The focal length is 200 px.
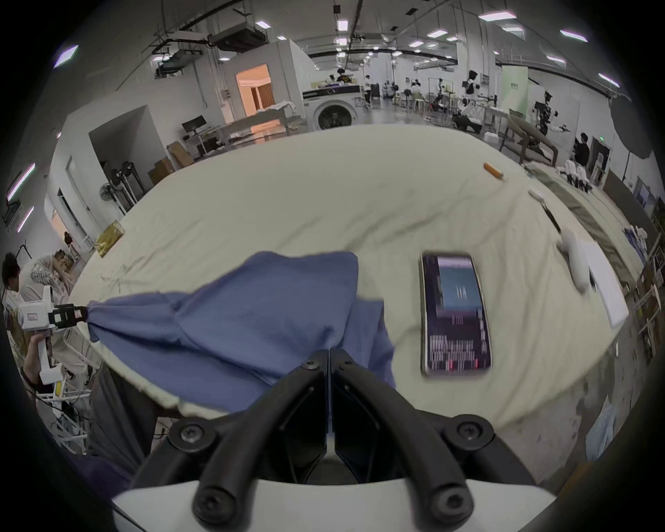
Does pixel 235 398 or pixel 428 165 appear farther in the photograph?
pixel 428 165

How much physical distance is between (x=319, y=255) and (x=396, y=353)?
0.430 ft

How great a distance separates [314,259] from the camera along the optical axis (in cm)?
20.4

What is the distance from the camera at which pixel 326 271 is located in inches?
7.26

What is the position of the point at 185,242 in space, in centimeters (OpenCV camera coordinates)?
(-32.9, -5.3, 36.0)

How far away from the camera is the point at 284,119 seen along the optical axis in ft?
5.418

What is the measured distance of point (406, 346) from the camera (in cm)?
17.5

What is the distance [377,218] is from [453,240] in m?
0.125

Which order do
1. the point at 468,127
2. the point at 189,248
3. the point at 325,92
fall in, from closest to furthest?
1. the point at 189,248
2. the point at 325,92
3. the point at 468,127

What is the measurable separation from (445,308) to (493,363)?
8.2 centimetres

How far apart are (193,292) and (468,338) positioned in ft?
1.215

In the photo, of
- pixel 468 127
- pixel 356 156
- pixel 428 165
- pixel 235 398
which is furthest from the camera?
pixel 468 127

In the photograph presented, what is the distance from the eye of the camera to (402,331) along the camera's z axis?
0.186m

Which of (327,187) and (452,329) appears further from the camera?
(327,187)

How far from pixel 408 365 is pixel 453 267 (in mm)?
132

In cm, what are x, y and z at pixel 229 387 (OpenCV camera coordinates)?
(-8.3, 9.8, 12.6)

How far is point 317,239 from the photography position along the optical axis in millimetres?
296

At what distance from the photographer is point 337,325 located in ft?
0.464

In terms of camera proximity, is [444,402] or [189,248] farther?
[189,248]

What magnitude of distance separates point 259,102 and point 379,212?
25.062ft

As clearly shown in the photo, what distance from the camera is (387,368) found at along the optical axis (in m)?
0.148

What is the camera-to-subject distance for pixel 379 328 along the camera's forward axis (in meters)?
0.174

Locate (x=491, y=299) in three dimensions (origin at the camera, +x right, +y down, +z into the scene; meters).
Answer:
(0.187, 0.039, 0.181)
